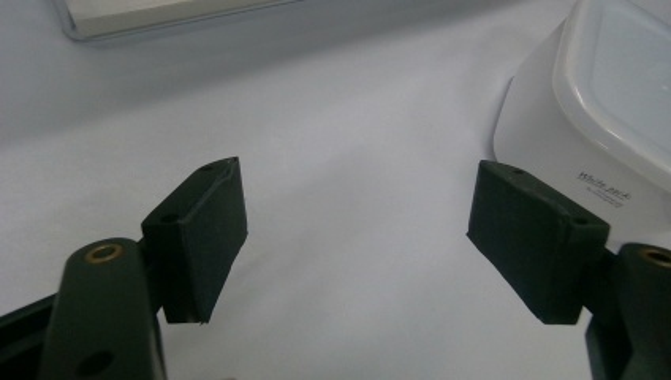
Question: Give the depth of the container at column 602, row 102 relative to the camera.
Answer: about 6.1 inches

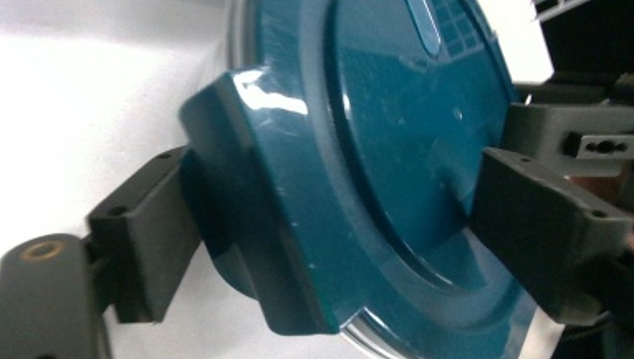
Question: Give the depth of the lid at column 379, row 144 relative to the camera.
Answer: about 2.9 inches

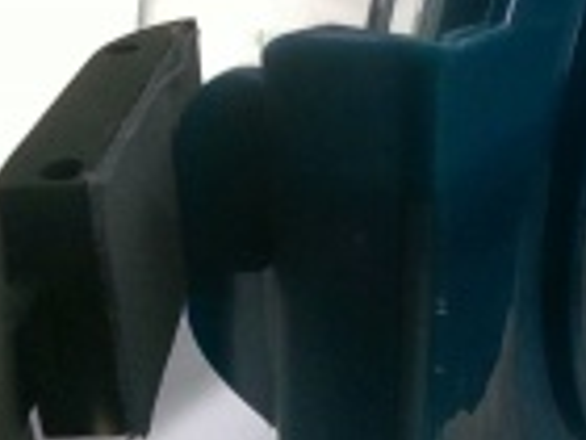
Question: Give the depth of the spot at column 177, row 375 relative to the camera.
Answer: about 16.2 inches

